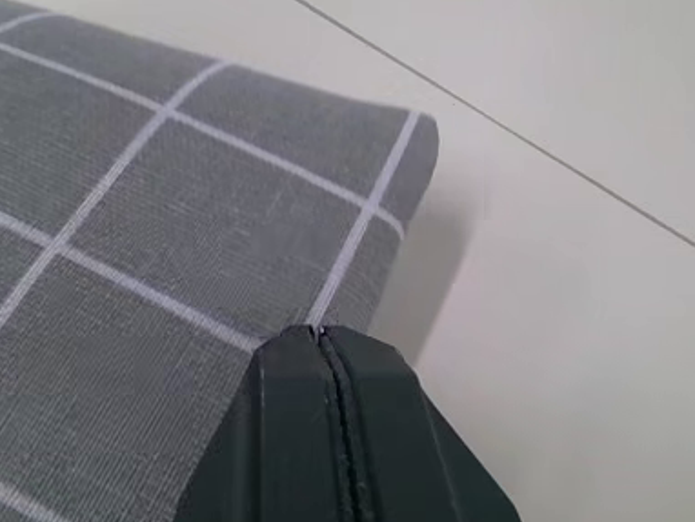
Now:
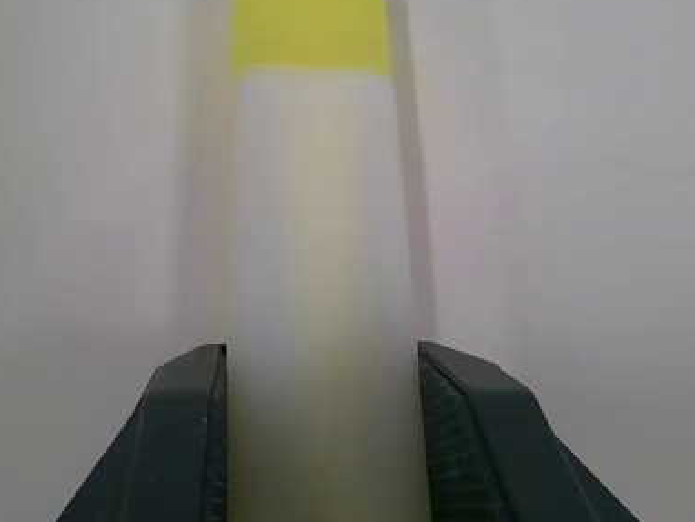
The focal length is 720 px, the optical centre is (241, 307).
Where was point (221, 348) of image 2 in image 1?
on the gripper
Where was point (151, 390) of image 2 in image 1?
on the gripper
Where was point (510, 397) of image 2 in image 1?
on the gripper
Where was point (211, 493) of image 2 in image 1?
on the gripper
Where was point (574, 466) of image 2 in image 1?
on the gripper
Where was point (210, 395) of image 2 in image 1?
on the gripper
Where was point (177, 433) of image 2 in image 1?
on the gripper
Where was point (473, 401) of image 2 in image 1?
on the gripper
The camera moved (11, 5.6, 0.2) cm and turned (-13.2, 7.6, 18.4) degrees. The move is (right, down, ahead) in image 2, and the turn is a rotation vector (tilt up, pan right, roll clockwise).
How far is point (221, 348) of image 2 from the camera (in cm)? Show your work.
Same point in image 1: it moves with the camera, so can't triangulate
Depth by eye ≈ 8.8 cm
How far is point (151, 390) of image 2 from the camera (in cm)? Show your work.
Same point in image 1: it moves with the camera, so can't triangulate
Depth by eye ≈ 7.4 cm
